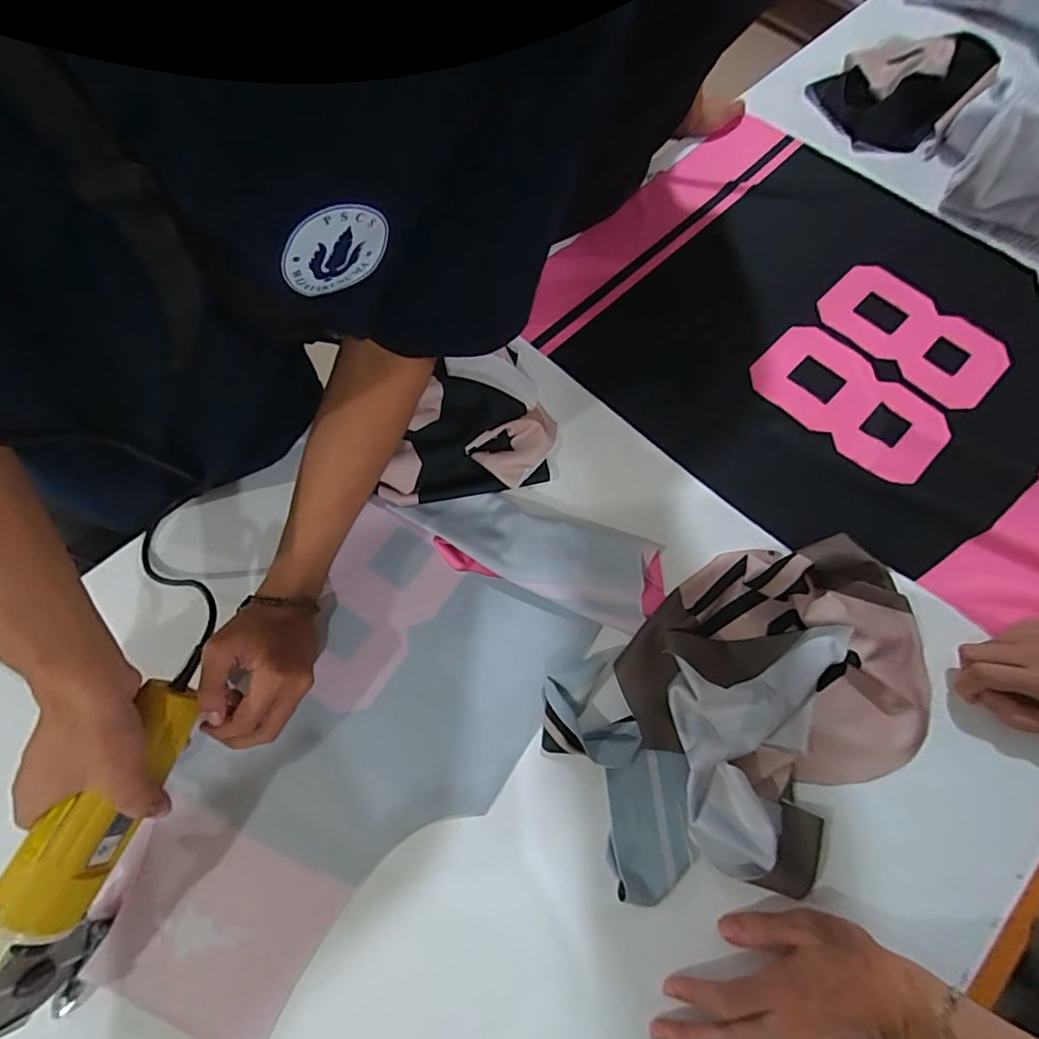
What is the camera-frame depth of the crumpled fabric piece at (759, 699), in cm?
48.4
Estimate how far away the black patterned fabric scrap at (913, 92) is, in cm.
82.1
